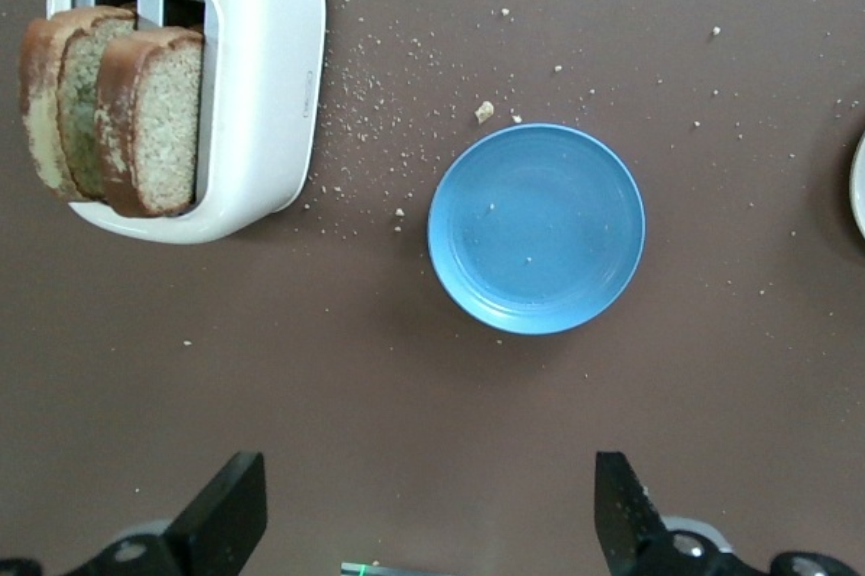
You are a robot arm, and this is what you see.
What's the left-right separation from the fingertips to the blue plate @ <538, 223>? [m] No need to be exact.
right: 0.08 meters
The gripper must shift which way to line up with the slice @ <152, 68>, left or right?
left
In the wrist-mounted camera's frame, is an up or a down shift needed to point at the slice @ <152, 68>?
up
